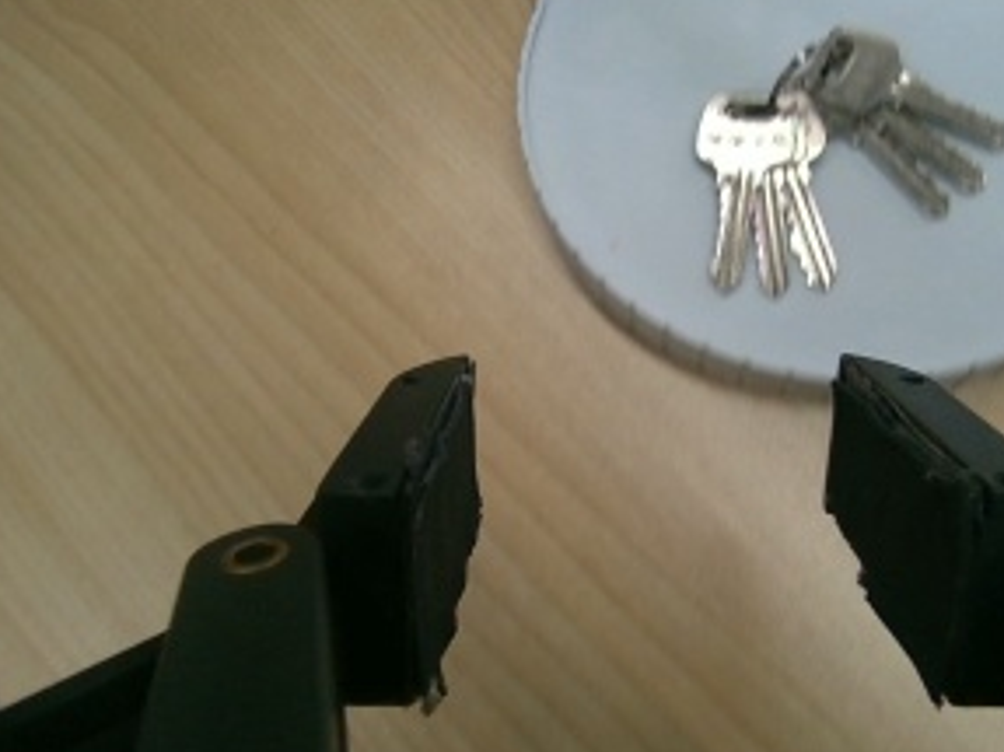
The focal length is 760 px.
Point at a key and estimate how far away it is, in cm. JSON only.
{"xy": [883, 106], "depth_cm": 19.4}
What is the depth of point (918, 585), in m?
0.079
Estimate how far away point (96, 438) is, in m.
0.205
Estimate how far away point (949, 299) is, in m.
0.176
